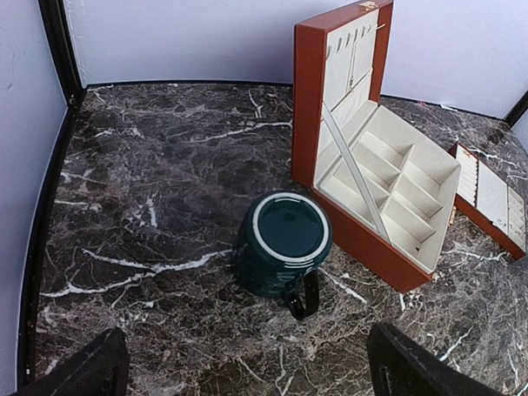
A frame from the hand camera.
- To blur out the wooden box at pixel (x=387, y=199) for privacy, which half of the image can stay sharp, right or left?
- Left.
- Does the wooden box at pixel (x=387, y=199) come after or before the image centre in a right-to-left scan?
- Before.
